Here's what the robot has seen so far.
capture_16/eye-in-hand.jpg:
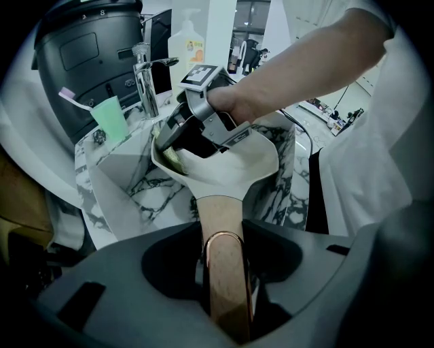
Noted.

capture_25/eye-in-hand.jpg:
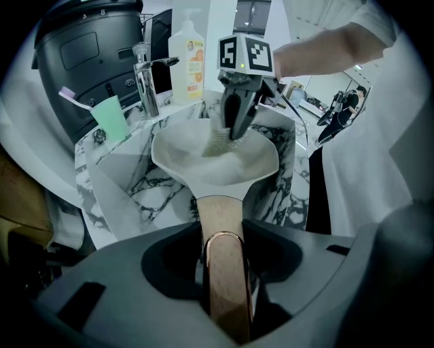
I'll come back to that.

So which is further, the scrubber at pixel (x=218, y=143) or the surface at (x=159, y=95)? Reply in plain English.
Probably the surface at (x=159, y=95).

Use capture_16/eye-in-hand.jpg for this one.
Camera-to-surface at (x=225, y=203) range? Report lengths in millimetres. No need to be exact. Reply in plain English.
The surface at (x=225, y=203) sits about 112 mm away.

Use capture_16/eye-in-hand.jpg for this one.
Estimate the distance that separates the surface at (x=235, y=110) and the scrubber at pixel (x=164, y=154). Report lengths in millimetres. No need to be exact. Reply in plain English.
roughly 165 mm

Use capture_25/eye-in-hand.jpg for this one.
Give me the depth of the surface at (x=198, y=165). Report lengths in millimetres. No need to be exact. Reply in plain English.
Estimated at 316 mm.

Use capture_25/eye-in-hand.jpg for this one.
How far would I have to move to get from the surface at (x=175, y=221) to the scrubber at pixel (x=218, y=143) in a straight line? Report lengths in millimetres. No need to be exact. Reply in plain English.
They're about 208 mm apart.

